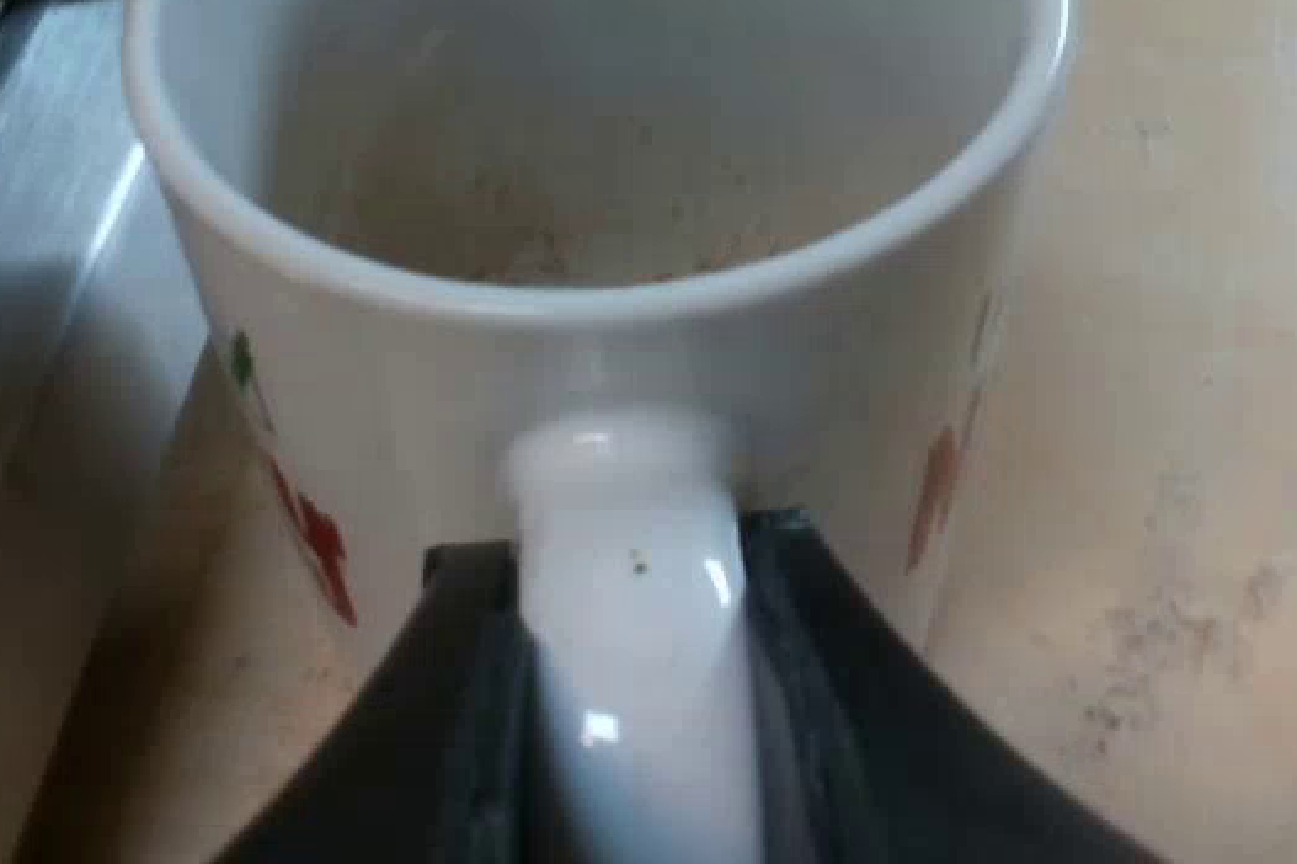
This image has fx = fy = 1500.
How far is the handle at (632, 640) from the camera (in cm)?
9.9
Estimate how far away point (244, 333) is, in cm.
12.6
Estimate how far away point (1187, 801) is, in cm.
18.2
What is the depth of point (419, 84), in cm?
16.9
